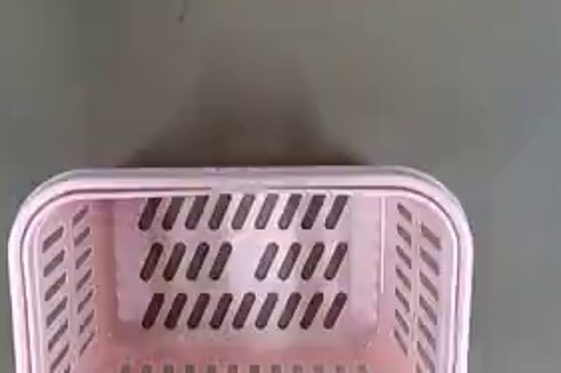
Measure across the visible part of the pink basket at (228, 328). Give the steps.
Actual span ≈ 27.5 cm
Edges: (14, 327), (468, 327)
Apparent span = 468 − 14 = 454 px
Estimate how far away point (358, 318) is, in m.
0.621
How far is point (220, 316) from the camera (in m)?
0.623
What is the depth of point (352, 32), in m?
0.582
